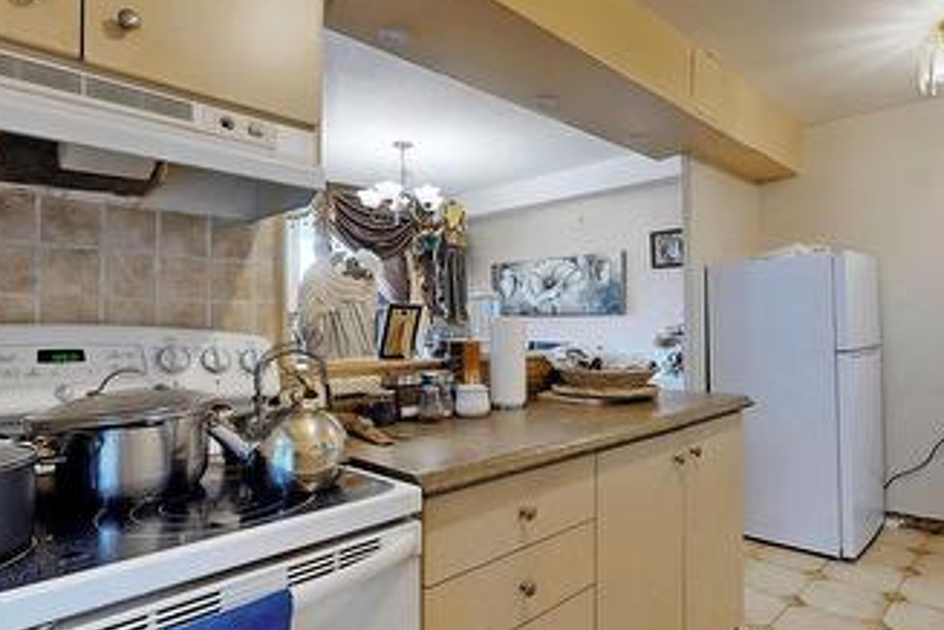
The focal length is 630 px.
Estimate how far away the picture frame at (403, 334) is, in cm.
187.7
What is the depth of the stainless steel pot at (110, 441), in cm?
84.9
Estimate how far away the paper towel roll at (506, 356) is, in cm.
187.4
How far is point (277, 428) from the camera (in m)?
0.97
